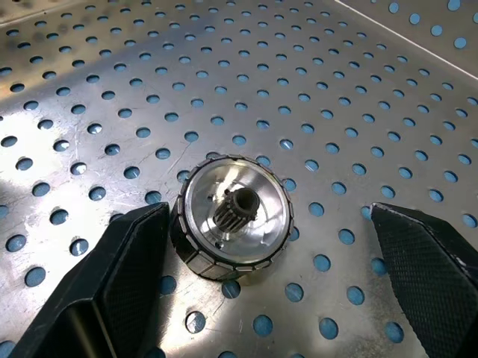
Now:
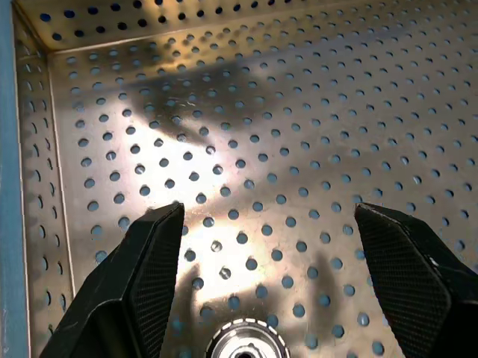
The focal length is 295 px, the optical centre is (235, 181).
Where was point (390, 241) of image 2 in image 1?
on the gripper
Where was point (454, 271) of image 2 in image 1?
on the gripper
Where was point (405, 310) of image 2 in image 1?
on the gripper
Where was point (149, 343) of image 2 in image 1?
on the gripper
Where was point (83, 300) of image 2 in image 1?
on the gripper
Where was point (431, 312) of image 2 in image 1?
on the gripper
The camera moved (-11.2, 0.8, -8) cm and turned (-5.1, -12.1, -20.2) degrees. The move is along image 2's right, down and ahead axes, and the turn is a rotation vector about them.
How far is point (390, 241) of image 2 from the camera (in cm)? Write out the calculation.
In image 1: it moves with the camera, so can't triangulate
Depth by eye ≈ 8.2 cm
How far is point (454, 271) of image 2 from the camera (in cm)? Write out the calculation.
In image 1: it moves with the camera, so can't triangulate
Depth by eye ≈ 6.3 cm
